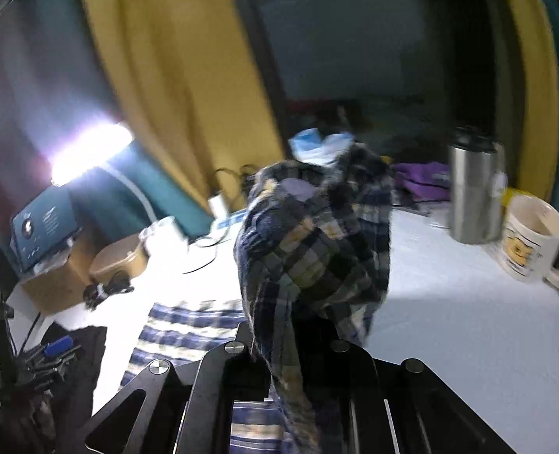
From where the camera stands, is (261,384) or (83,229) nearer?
(261,384)

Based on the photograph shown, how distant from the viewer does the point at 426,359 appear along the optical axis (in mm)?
184

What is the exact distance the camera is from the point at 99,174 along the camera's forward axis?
419 mm

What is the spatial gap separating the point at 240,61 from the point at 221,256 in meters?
0.365

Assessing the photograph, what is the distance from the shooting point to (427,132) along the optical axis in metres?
0.470

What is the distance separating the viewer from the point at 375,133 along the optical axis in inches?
19.11

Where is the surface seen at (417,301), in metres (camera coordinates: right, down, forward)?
(0.166, 0.087, 0.246)

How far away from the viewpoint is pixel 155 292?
0.417m

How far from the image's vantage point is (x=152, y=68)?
323 millimetres

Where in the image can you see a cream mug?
(529, 241)

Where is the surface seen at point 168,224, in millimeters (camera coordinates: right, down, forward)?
(-245, -7, 495)

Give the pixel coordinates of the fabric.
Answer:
[314,245]

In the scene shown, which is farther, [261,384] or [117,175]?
[117,175]

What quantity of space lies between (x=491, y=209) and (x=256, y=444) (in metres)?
0.388

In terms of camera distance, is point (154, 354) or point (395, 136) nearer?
point (154, 354)

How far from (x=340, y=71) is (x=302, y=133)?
7.50 inches

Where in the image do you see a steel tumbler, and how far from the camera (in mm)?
(475, 190), 237 mm

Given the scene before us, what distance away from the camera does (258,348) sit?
0.227 ft

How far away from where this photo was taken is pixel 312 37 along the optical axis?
0.381 m

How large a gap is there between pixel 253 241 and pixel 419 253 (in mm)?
312
